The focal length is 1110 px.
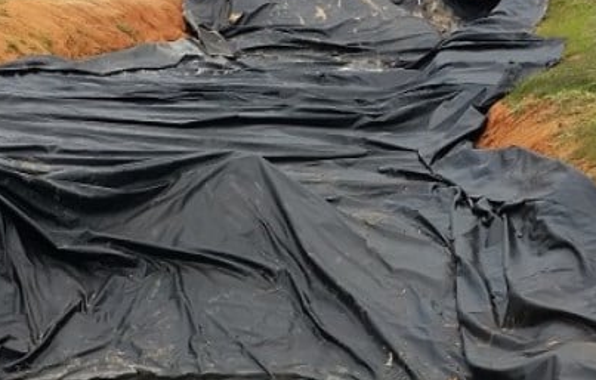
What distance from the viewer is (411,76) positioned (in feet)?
47.1

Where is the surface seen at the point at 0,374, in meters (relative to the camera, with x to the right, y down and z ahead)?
(-1.92, 1.19, 7.20)

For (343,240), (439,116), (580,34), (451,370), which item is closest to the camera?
(451,370)

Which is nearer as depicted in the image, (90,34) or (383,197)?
(383,197)

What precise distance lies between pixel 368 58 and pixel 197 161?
27.1ft

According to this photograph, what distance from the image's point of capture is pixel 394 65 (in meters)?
16.6

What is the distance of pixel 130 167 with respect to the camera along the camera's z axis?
8.94 m

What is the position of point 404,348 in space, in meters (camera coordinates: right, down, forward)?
(0.70, 1.04, 7.39)

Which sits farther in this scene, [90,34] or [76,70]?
[90,34]

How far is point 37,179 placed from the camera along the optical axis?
335 inches

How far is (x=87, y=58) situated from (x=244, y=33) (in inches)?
145

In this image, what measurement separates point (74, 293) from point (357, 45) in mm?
10170

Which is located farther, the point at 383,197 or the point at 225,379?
the point at 383,197

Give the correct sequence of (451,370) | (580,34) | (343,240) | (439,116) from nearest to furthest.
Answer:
(451,370)
(343,240)
(439,116)
(580,34)

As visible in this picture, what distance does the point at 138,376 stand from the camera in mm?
7328

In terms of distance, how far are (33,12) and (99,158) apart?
7848 millimetres

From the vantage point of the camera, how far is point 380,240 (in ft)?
28.4

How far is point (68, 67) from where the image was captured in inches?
535

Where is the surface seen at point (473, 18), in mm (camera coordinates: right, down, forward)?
(3225, -3148, 20371)

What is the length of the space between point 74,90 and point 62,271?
4553 mm

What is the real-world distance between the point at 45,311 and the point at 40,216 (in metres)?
0.93

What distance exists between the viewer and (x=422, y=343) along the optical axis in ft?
24.4

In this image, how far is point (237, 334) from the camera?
7664mm
